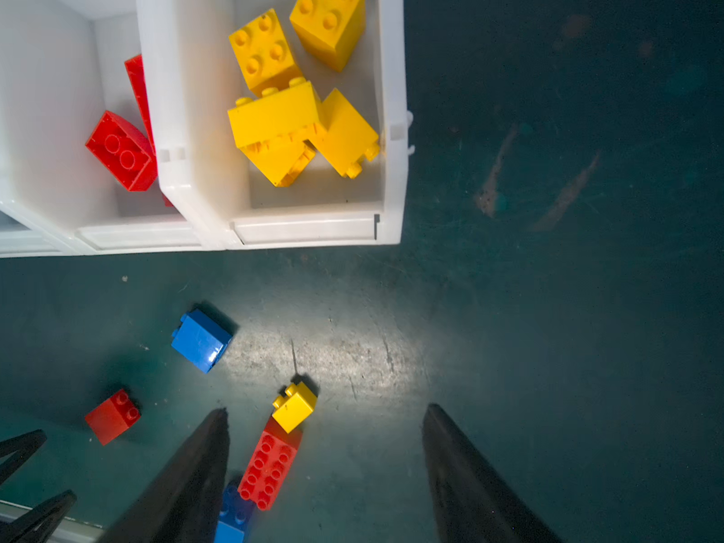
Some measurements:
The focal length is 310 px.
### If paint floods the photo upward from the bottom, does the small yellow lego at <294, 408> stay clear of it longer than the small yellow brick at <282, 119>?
no

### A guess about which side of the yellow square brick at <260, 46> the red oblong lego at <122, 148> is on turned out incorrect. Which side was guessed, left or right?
right

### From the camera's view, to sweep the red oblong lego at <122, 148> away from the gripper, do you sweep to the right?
no

